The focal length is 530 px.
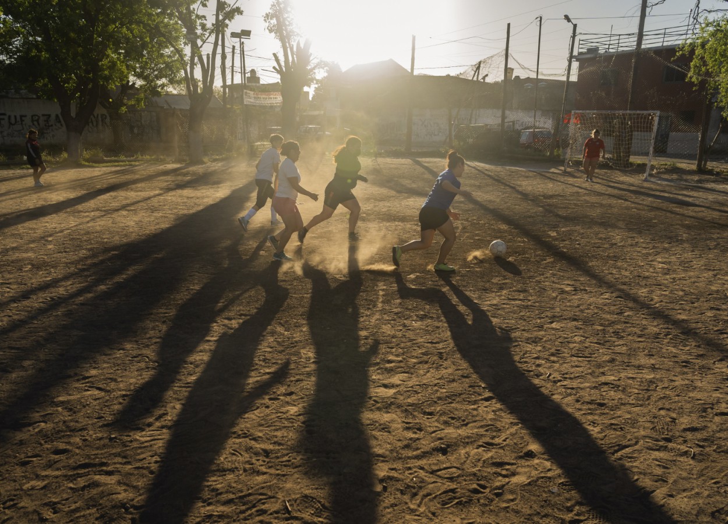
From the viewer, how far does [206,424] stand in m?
3.43

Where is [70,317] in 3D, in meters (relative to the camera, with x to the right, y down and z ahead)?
(-3.01, 0.56, 5.38)

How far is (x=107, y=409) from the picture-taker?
360 centimetres

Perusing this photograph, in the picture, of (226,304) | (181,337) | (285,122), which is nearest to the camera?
(181,337)

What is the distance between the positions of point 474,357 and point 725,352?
7.38 feet

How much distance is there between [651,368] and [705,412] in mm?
688

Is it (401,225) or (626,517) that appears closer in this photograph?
(626,517)

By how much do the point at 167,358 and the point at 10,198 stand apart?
462 inches

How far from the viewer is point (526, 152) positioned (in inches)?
1185

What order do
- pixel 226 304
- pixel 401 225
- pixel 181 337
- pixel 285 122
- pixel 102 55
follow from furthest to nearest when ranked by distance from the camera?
1. pixel 285 122
2. pixel 102 55
3. pixel 401 225
4. pixel 226 304
5. pixel 181 337

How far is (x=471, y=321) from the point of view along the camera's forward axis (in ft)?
17.7

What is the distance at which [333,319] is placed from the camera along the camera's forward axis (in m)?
5.41

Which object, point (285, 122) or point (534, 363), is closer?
point (534, 363)

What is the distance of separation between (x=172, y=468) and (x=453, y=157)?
16.5 feet

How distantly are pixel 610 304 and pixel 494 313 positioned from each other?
4.54 feet

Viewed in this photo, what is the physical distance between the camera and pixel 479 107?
49875mm

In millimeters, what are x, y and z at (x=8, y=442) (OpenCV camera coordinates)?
(-2173, 1101, 3209)

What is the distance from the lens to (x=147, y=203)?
42.4ft

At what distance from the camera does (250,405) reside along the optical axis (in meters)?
3.67

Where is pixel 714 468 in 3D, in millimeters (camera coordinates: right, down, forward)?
(2015, 1186, 3016)

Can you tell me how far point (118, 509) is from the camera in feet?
8.70

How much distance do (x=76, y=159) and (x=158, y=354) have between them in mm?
23221

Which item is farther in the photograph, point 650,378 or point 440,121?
point 440,121
